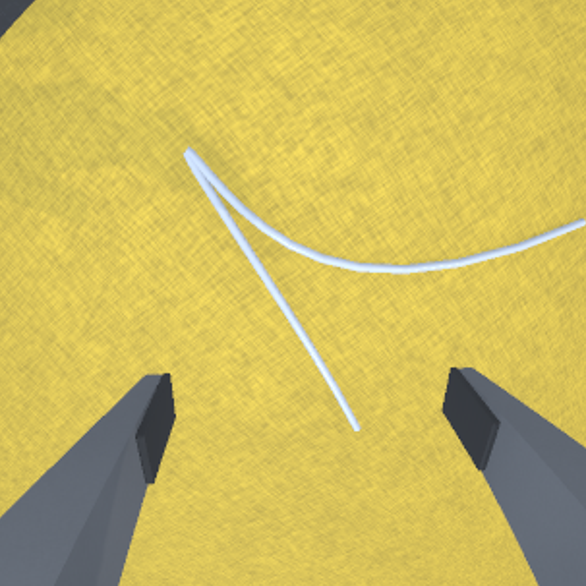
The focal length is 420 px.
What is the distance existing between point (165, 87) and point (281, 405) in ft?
0.66

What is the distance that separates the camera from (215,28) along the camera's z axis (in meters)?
0.19

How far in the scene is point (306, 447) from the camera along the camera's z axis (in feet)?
0.91

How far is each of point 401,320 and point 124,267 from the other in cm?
16.7

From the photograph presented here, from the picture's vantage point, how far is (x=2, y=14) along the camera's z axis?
0.81m

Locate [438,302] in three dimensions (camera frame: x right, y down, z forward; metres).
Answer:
(0.089, 0.006, 0.247)

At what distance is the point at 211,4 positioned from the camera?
0.18 m

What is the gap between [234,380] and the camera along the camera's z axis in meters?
0.26

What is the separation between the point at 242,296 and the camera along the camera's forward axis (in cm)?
23.8

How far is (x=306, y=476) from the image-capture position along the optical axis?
0.29 meters

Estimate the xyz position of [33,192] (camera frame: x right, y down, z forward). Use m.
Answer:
(-0.152, -0.058, 0.209)

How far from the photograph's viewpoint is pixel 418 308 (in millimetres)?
247

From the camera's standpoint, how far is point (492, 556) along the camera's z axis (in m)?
0.35

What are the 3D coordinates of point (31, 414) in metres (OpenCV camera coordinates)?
(-0.191, 0.093, 0.260)
